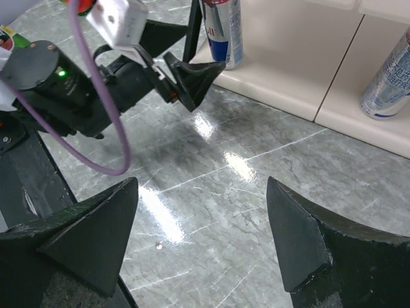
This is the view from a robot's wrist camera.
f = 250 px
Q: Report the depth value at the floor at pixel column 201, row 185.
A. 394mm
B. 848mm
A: A.
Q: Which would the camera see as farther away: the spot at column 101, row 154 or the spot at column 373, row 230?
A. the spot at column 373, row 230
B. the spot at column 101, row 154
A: B.
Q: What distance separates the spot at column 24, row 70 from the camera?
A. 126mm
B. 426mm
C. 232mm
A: C.
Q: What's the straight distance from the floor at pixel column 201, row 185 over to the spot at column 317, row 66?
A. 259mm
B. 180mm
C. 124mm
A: A.
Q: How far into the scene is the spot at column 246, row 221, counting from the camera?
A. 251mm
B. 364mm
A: B.
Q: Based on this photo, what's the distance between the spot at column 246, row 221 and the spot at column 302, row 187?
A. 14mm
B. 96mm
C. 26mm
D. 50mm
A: B.
